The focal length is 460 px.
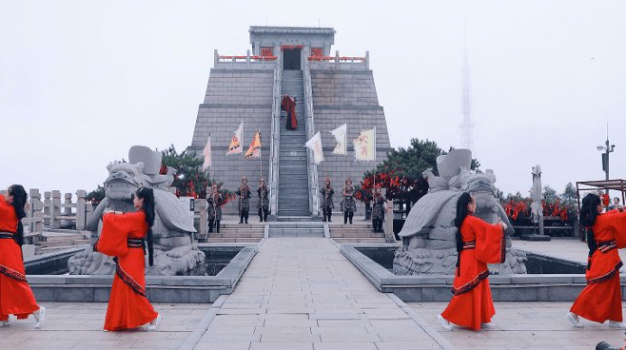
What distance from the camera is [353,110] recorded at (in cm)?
3037

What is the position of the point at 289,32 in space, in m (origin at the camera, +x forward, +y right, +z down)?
(38.31, -1.95, -11.86)

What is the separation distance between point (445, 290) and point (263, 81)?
27.2 meters

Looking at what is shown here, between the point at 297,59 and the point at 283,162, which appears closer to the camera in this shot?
the point at 283,162

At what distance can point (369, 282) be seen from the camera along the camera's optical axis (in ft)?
24.9

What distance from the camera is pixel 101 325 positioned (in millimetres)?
5160

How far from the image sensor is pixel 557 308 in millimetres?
6275

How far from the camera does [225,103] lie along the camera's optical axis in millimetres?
30542

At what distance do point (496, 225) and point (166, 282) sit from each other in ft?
14.3

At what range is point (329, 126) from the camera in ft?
96.4

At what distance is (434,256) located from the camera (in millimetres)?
7819

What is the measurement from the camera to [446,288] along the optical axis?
21.6ft

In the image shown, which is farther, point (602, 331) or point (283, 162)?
point (283, 162)

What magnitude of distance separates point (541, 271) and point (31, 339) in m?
8.84

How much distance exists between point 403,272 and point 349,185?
9.63 m

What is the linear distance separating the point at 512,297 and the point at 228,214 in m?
20.6

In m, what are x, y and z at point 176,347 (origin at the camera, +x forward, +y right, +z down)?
(4.42, -1.31, 1.66)

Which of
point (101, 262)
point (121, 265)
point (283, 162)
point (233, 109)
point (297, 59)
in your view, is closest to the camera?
point (121, 265)

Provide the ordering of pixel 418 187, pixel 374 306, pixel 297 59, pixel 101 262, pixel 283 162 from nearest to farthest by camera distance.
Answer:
1. pixel 374 306
2. pixel 101 262
3. pixel 418 187
4. pixel 283 162
5. pixel 297 59

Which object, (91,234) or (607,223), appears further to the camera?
(91,234)

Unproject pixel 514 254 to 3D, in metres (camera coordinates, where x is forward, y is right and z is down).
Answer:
(7.88, 3.38, 1.33)

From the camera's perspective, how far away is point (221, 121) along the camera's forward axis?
29.5 metres

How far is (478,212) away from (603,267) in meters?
2.14
